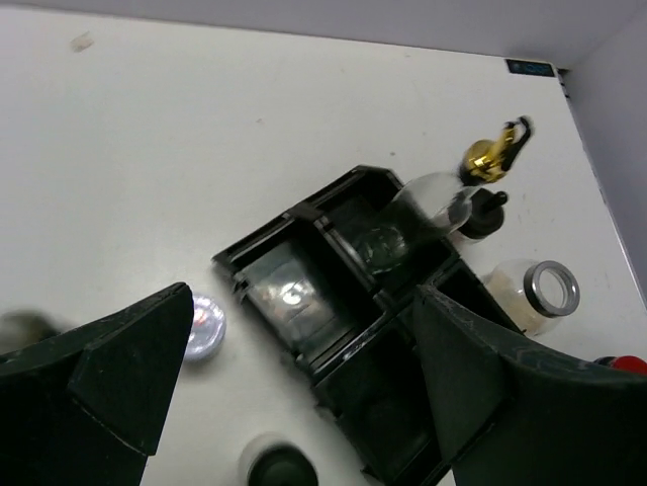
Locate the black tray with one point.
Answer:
(235, 261)
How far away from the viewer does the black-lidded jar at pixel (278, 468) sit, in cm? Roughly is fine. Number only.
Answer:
33
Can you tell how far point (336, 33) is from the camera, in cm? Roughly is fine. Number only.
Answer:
65
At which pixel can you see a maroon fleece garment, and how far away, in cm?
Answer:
No maroon fleece garment visible
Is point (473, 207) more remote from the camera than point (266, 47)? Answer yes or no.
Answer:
No
